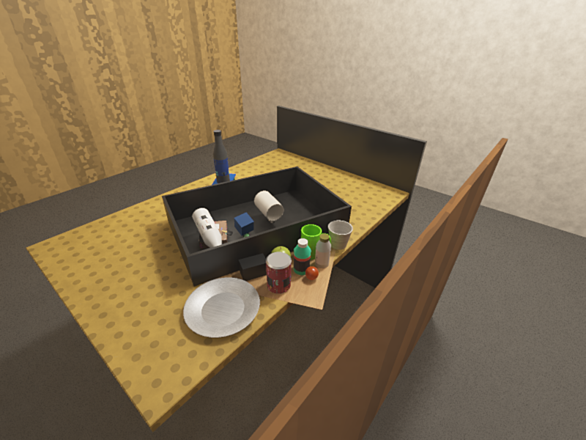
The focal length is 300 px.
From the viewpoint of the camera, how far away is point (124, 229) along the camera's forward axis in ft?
3.83

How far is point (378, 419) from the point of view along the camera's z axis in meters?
1.26

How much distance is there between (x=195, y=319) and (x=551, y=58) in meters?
2.73

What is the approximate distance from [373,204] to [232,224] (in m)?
0.63

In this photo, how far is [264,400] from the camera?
4.310 ft

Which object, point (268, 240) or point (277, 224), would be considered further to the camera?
point (277, 224)

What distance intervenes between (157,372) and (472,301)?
1.77 meters

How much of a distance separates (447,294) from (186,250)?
63.61 inches

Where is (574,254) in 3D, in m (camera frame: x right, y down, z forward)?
(2.039, 0.247, 2.185)

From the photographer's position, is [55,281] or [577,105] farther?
[577,105]

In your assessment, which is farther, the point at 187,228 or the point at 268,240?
the point at 187,228

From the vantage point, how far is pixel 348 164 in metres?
1.62

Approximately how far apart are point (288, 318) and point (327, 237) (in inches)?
34.35

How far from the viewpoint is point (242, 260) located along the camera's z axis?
957mm

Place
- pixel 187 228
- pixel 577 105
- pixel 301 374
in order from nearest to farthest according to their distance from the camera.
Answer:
pixel 187 228 → pixel 301 374 → pixel 577 105

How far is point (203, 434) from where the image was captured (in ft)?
3.95

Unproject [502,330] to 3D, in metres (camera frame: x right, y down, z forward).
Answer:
(1.133, 0.598, 1.636)

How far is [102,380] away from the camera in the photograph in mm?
1370

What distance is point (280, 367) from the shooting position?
144.1 centimetres

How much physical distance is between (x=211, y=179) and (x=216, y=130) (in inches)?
13.50

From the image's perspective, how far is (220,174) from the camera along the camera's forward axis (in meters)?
1.33

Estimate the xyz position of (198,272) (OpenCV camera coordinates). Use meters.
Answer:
(-0.285, 0.159, 0.914)

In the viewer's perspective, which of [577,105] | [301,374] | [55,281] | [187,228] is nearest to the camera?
[55,281]
